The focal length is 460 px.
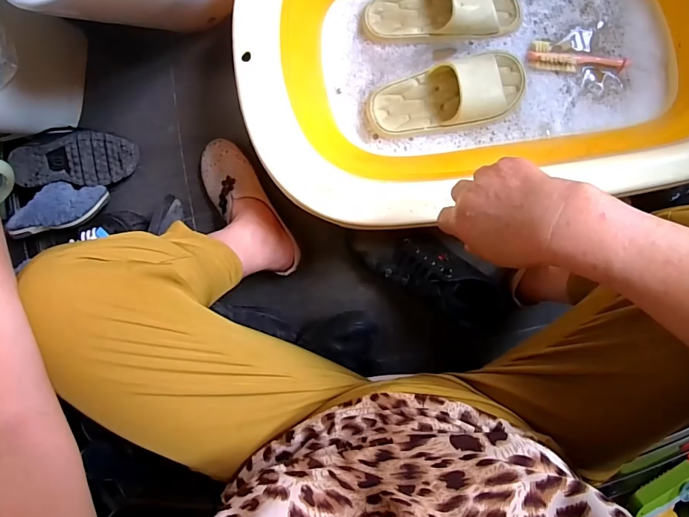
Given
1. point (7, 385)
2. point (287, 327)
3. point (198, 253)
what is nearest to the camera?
point (7, 385)

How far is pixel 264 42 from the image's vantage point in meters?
0.545

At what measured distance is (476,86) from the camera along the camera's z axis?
58.7cm

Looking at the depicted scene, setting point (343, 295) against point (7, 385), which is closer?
point (7, 385)

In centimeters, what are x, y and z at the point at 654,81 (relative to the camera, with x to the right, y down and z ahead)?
(51.7, -28.9, 59.5)

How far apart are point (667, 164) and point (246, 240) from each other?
554 millimetres

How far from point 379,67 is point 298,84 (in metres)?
0.129

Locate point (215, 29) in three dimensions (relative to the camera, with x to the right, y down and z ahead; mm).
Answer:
(-242, -407, 732)

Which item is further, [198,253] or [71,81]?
[71,81]

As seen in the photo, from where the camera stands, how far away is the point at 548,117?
63.7cm

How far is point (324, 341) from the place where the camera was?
0.689 meters

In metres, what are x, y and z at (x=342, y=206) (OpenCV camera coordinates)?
(-0.002, -0.059, 0.522)

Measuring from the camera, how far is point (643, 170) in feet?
1.483

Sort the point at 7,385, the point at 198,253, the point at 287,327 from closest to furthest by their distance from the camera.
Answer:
1. the point at 7,385
2. the point at 198,253
3. the point at 287,327

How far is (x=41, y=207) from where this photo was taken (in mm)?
711

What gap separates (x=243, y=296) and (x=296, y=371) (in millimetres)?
347

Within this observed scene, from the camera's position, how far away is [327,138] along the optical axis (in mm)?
677

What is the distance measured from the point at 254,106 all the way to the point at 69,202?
0.430 metres

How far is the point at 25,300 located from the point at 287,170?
1.087 ft

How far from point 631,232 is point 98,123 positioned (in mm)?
903

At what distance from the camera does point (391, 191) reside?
0.524m

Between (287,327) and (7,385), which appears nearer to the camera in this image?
(7,385)

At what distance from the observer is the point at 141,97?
2.519 feet
